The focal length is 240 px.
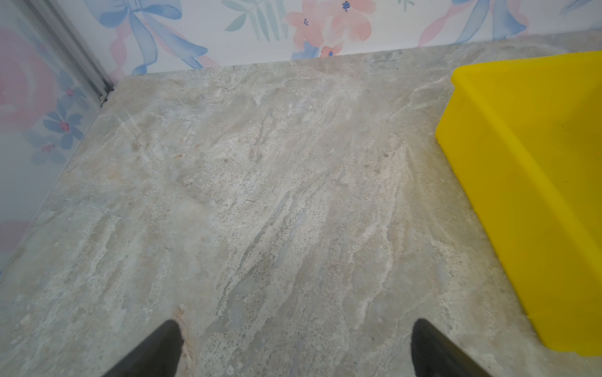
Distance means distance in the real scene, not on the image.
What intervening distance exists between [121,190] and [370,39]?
0.453 m

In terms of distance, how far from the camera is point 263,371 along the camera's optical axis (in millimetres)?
181

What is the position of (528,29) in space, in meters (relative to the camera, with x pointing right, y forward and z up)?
(0.415, 0.450, 0.270)

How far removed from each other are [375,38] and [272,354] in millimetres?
479

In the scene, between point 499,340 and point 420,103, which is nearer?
point 499,340

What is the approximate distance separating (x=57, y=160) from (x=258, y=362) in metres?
0.418

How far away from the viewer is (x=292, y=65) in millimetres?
416

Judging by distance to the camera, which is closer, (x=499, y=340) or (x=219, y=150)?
(x=499, y=340)

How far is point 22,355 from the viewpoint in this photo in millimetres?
194

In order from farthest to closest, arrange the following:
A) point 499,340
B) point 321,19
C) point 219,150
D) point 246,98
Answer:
point 321,19
point 246,98
point 219,150
point 499,340

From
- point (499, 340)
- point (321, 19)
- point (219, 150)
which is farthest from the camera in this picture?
point (321, 19)

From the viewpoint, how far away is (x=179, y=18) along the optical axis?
1.286 feet

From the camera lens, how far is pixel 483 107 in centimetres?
21.8

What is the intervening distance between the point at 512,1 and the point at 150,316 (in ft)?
2.178

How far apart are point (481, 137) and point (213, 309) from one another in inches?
11.03

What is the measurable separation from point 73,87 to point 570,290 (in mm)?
647

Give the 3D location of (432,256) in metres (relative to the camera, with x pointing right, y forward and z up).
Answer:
(0.121, 0.221, -0.059)

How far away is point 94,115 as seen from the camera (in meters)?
0.432

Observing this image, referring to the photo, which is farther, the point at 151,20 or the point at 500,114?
the point at 151,20

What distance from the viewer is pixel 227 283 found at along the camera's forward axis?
219 mm

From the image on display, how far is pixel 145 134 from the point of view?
34.0 centimetres

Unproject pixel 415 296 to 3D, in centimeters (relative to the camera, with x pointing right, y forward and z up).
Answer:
(9.8, 20.4, -8.6)

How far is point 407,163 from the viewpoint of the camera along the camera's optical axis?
0.930 ft
